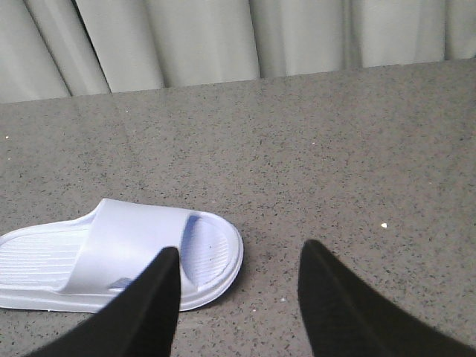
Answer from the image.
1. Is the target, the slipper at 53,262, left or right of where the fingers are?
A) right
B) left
B
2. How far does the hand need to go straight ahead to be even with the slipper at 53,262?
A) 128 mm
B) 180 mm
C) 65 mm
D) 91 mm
B
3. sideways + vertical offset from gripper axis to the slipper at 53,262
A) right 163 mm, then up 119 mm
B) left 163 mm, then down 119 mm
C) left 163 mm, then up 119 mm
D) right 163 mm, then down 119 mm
B
